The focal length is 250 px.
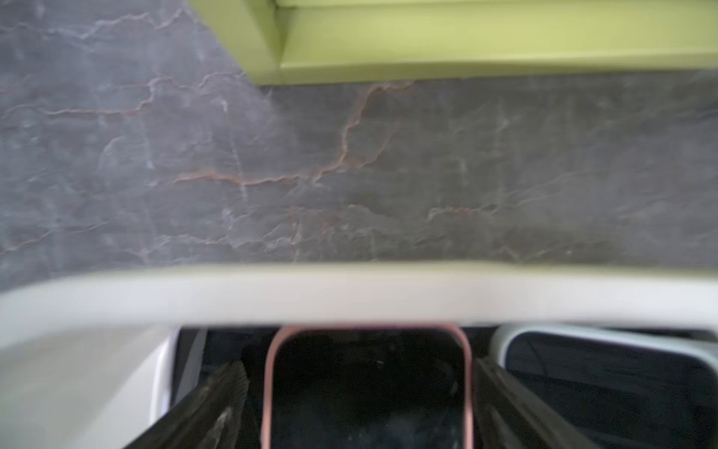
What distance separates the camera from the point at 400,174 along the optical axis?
120 mm

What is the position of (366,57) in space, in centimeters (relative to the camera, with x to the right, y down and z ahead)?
(0.4, -6.3, 9.9)

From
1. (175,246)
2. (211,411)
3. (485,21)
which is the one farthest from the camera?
(175,246)

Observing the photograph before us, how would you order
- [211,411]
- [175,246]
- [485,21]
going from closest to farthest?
1. [211,411]
2. [485,21]
3. [175,246]

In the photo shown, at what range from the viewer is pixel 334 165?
0.390 ft

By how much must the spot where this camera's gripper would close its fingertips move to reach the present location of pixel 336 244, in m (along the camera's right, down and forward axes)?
(-0.010, -0.042, 0.027)

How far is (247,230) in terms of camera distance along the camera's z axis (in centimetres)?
12.1

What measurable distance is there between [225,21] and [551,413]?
0.134 meters

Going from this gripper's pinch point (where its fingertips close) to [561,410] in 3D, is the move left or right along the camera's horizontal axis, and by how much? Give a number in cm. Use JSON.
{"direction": "right", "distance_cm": 8.1}

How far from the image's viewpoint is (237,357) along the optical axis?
10.4 centimetres

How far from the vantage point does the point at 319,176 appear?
119 millimetres

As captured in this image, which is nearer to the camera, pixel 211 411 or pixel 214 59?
pixel 211 411

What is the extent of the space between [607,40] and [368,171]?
0.108m

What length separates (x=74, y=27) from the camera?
0.109m

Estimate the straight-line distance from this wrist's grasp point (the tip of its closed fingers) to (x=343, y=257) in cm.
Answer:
4.6

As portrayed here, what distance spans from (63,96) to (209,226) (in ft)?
0.268

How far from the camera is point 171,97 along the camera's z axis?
4.47 inches

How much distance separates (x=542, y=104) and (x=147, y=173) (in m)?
0.189

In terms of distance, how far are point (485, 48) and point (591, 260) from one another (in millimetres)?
111

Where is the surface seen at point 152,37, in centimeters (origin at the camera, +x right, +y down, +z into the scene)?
(-9.0, -7.8, 11.1)

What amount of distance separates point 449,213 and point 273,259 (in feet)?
0.289

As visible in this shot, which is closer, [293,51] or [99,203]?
[293,51]

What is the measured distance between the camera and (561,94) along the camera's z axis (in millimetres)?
119

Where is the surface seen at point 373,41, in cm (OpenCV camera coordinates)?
(0.7, -6.7, 9.7)

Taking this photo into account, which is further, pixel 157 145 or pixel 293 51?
pixel 157 145

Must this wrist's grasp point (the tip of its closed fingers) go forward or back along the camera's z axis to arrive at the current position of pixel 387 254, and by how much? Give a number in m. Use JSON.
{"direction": "forward", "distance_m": 0.028}

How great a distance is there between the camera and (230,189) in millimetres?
118
